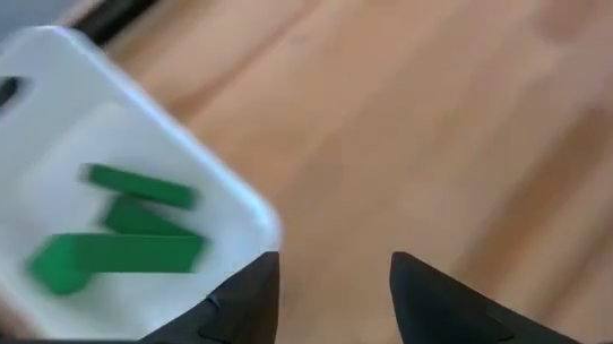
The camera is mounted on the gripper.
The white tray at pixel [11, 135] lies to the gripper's left.
